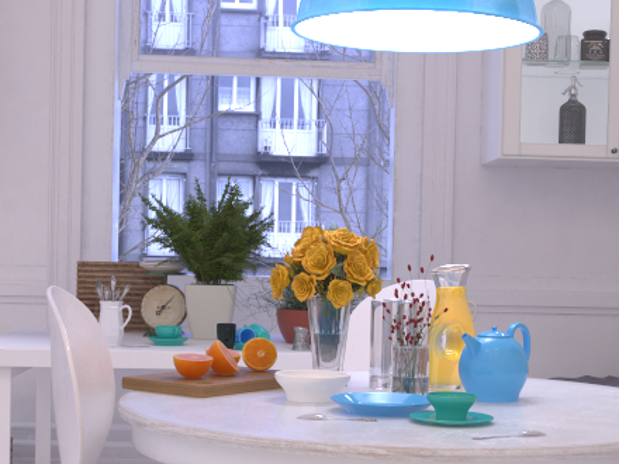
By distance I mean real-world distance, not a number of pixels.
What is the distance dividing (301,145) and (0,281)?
3.63 meters

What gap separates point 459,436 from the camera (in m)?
1.98

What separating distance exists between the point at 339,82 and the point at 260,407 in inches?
227

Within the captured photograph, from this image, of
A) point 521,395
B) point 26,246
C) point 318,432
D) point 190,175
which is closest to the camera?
point 318,432

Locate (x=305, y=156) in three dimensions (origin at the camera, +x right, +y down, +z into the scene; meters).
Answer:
(-0.02, -0.47, 7.90)

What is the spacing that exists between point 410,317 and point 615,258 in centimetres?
219

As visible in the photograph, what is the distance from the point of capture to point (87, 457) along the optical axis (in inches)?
94.7

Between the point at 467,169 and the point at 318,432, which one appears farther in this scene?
the point at 467,169

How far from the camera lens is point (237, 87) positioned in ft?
25.9

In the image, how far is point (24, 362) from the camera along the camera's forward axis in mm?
3516

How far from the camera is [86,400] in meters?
2.44

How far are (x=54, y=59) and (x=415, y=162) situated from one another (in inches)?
53.1

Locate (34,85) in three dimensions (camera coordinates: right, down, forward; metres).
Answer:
(-0.98, -0.52, 4.53)

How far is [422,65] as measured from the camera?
4.61 metres

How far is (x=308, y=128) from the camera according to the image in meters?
7.90

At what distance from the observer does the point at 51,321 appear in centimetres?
221

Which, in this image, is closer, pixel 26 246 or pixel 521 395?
pixel 521 395

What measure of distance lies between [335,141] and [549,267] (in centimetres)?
348

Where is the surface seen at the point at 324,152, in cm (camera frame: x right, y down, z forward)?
(10, -50, 791)

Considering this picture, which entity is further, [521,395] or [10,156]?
[10,156]

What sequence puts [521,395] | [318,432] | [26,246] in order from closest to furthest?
[318,432] → [521,395] → [26,246]

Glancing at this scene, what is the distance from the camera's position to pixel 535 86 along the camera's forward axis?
165 inches

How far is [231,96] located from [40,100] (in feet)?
11.2
